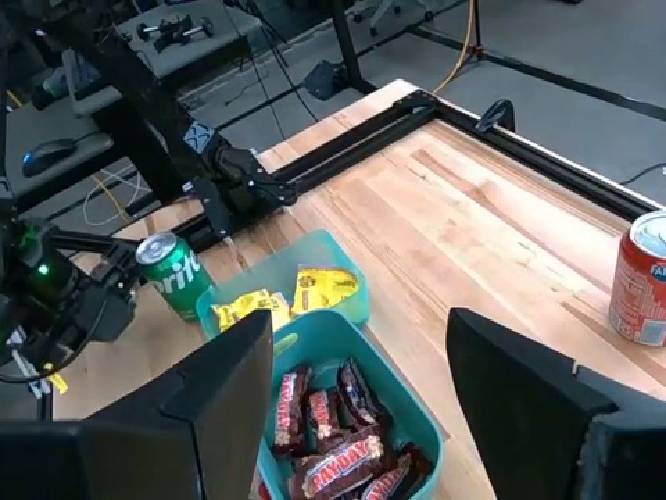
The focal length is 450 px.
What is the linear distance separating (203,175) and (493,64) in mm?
2436

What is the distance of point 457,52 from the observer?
9.266ft

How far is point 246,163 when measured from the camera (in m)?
0.685

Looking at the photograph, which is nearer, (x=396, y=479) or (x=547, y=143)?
(x=396, y=479)

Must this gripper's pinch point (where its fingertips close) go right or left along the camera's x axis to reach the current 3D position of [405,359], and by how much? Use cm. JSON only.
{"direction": "right", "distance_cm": 7.0}

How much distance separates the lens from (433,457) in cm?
36.3

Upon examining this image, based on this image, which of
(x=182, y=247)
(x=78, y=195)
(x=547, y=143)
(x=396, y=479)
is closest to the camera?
(x=396, y=479)

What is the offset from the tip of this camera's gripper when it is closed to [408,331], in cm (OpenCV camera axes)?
(7.7, 7.3, 40.3)

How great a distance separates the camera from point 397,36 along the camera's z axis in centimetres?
322.3

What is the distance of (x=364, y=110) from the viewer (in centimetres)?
88.6

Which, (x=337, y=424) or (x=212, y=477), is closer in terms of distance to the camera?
(x=212, y=477)

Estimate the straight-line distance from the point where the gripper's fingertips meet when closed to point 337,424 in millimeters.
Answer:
335

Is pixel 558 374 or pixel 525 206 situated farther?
pixel 525 206

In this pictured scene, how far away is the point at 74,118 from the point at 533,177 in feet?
3.581

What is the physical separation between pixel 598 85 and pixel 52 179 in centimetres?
233.8

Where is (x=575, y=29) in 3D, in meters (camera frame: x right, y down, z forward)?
(1.398, -1.271, 2.610)

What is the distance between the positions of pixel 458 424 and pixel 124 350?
45.4 centimetres

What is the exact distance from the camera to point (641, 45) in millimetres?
2304

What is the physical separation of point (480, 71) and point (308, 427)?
102.55 inches

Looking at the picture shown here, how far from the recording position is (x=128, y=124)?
998 millimetres

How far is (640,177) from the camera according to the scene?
171.6 centimetres

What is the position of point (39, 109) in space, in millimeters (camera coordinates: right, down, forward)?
(-853, -409, 1280)

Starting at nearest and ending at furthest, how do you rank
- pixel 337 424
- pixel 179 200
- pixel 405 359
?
pixel 337 424 < pixel 405 359 < pixel 179 200

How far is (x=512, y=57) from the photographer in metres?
2.584

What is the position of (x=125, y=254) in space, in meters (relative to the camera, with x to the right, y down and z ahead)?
(-0.275, 0.006, 0.589)

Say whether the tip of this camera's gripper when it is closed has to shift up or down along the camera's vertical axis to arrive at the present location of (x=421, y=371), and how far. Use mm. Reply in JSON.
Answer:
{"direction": "down", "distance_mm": 109}

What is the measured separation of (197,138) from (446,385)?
0.452m
